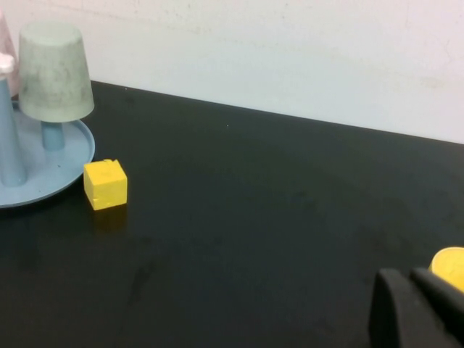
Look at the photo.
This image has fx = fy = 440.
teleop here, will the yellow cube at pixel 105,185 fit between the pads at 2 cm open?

no

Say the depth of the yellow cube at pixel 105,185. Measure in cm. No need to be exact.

roughly 36 cm

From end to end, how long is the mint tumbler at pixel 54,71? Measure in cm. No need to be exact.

roughly 8 cm

